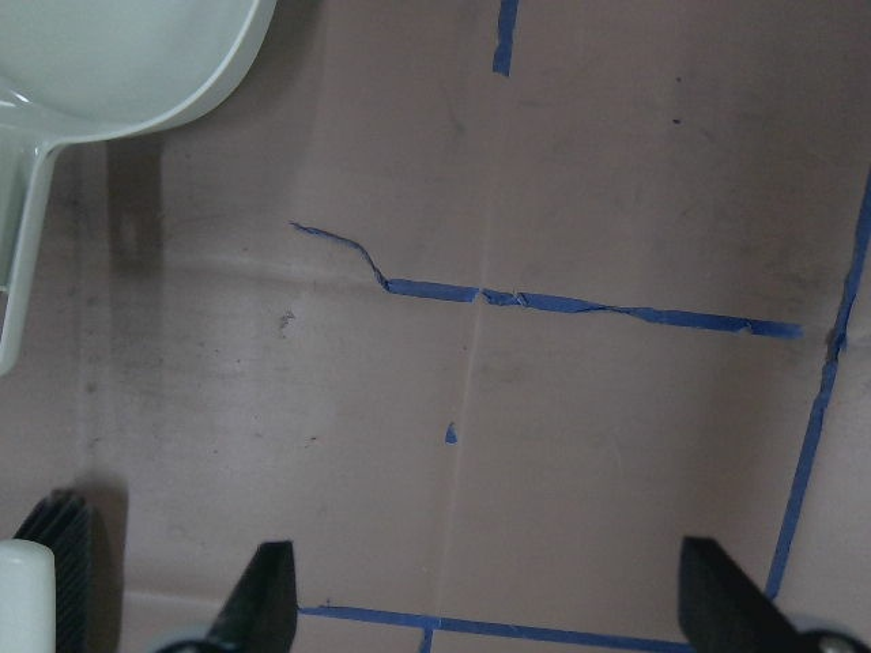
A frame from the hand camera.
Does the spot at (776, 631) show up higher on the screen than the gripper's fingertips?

No.

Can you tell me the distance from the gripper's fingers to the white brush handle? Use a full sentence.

The separation between the fingertips and the white brush handle measures 36.0 cm.

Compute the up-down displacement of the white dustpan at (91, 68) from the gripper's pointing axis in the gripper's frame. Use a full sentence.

In the end effector's frame, the white dustpan at (91, 68)'s up/down displacement from the approach line is 18.8 cm up.

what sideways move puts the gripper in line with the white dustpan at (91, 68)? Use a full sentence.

Centering the tool tip on the white dustpan at (91, 68) calls for a sideways translation of 22.1 cm to the left.

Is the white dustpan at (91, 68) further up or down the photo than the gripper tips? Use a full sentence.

In the photo, the white dustpan at (91, 68) appears further up.

